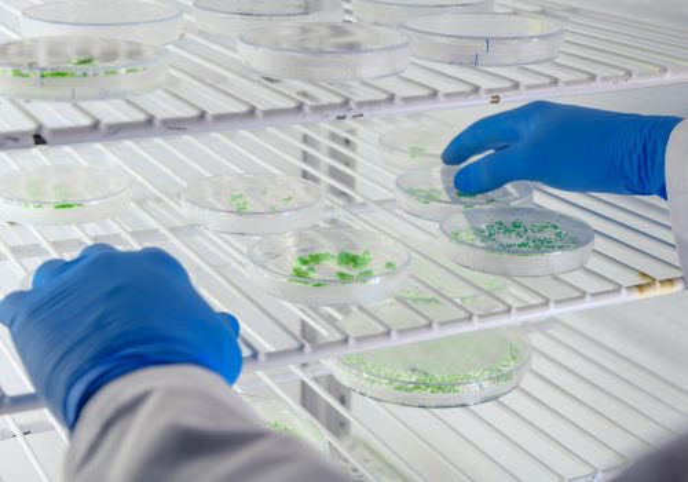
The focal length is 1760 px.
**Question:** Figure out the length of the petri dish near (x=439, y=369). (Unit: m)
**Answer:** 0.109 m

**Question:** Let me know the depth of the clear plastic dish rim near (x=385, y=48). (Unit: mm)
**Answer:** 878 mm

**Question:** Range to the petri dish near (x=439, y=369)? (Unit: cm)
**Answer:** 100.2 cm

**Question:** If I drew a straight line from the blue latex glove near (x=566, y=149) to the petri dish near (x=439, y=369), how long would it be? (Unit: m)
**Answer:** 0.144 m

